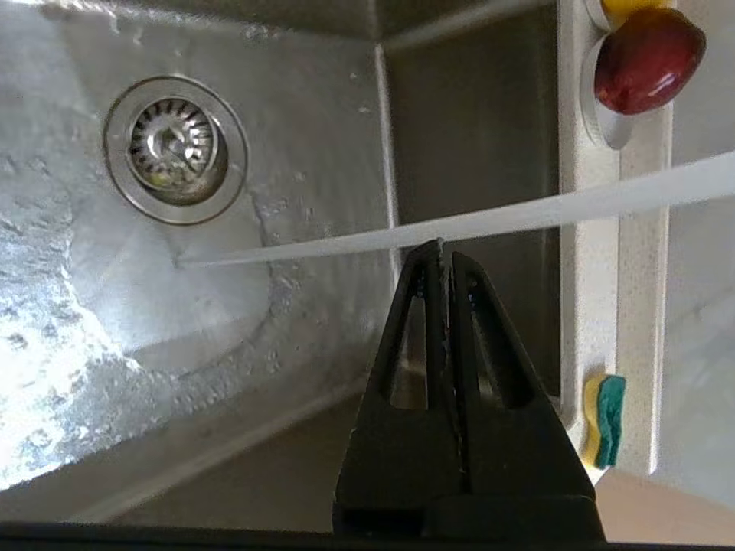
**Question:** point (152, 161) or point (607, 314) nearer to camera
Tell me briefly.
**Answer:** Point (152, 161), I think.

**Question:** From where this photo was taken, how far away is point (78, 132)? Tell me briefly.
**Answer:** Estimated at 374 millimeters.

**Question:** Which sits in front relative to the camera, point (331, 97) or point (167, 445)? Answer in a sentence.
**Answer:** Point (167, 445) is closer to the camera.

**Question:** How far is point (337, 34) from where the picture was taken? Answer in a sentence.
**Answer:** That's 509 millimeters.

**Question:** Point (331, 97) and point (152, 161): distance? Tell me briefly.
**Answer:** ~203 millimeters

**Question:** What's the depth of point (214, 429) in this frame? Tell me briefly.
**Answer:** Maybe 467 millimeters.

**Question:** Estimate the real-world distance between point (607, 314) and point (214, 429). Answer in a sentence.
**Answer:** It comes to 409 millimeters.

